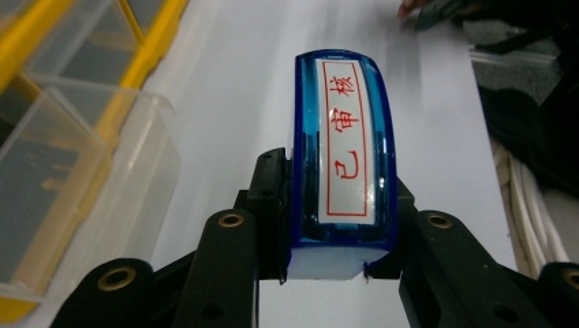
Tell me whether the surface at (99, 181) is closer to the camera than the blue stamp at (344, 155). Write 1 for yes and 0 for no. 0
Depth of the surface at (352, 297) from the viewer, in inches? 8.8 inches.
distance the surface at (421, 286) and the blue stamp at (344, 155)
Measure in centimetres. 3.6 centimetres.
